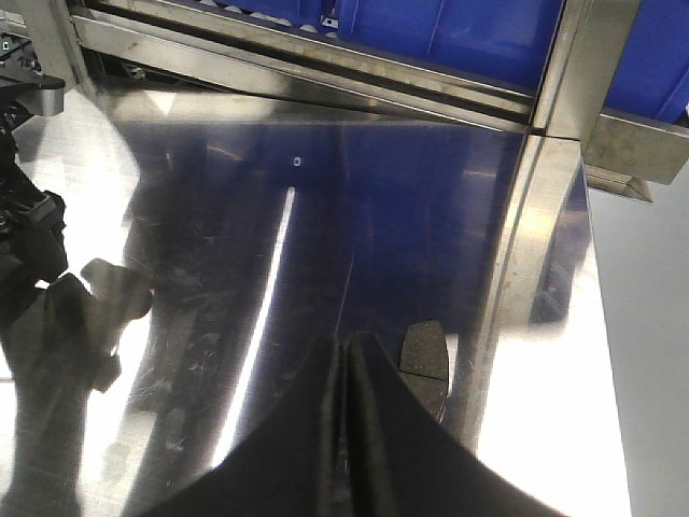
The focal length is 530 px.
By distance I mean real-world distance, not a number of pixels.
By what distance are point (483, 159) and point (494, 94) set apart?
0.390 feet

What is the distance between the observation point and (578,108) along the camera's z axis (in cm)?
58.2

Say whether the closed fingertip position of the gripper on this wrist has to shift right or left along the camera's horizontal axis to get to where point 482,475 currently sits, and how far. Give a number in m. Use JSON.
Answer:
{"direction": "right", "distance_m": 0.017}

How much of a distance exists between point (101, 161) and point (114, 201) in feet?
0.25

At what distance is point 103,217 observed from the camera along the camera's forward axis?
1.582 feet

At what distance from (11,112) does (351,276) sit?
26.1 centimetres

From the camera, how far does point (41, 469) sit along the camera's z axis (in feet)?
1.02

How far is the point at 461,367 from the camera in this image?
14.66 inches

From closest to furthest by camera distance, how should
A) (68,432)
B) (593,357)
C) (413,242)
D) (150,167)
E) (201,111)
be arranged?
(68,432)
(593,357)
(413,242)
(150,167)
(201,111)

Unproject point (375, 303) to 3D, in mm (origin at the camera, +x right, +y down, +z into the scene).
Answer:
(25, 49, 416)

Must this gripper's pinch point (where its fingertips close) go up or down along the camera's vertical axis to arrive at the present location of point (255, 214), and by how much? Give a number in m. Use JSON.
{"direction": "up", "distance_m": 0.055}

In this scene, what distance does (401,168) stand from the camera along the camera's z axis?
55.8cm

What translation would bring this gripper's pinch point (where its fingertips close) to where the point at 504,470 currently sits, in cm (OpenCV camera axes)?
(9.6, 10.7, 20.0)

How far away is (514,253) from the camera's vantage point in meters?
0.46

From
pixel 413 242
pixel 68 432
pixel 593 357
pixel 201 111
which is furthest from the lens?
pixel 201 111

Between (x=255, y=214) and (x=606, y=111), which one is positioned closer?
(x=255, y=214)

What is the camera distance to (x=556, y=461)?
0.32 metres

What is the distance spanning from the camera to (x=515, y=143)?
23.58 inches

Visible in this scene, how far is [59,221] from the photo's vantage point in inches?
16.71

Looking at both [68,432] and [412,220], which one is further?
[412,220]

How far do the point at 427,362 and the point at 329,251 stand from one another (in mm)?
140

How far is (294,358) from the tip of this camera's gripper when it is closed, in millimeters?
263

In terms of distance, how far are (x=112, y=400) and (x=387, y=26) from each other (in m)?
0.54

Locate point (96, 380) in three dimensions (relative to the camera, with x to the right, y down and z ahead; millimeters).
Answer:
(-165, 93, 357)

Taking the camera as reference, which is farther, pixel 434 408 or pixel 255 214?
pixel 255 214

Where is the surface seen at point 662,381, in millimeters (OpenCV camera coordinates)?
(719, 317, 1207)

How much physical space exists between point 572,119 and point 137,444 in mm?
530
